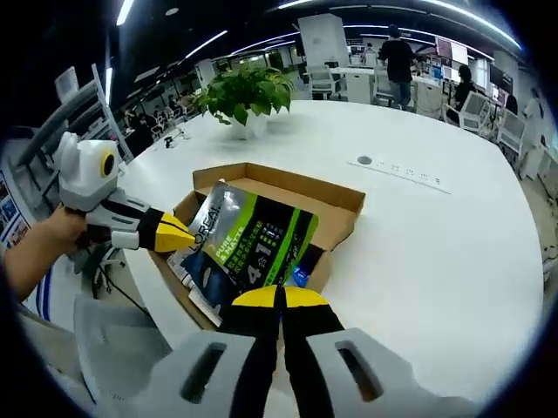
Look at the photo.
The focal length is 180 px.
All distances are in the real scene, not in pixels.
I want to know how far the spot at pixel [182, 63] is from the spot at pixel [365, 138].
about 6.99 m

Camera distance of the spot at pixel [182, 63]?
about 4.21 m

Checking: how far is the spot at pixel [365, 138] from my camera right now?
about 0.53 m

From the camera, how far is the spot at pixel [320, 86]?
about 2.72 m

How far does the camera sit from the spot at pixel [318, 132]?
about 0.61 m

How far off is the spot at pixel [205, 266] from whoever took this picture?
about 0.17 m

